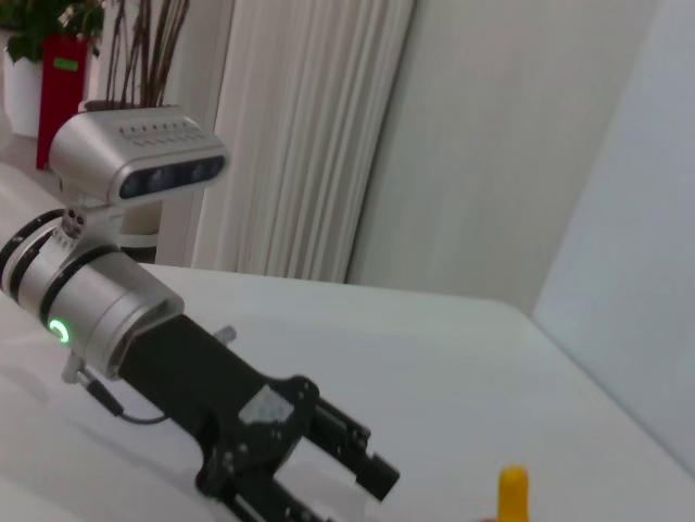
Q1. What depth would a depth sensor at the camera report for the spot at pixel <184, 97>?
A1. Approximately 1.78 m.

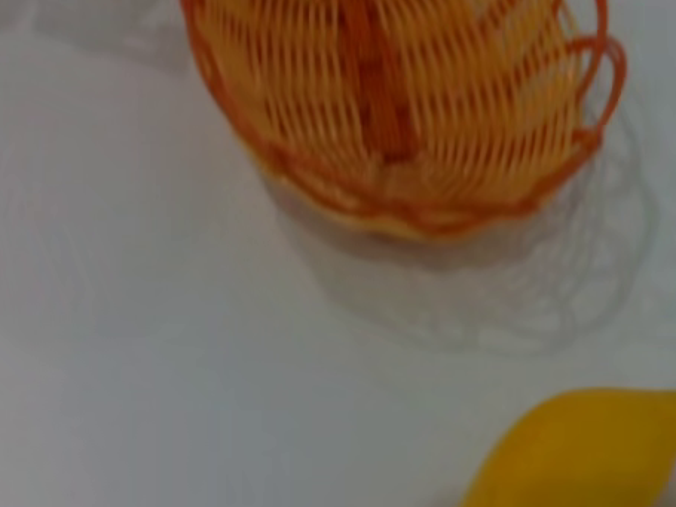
Q2. What depth would a depth sensor at the camera report for the spot at pixel <357, 367>?
A2. Approximately 0.25 m.

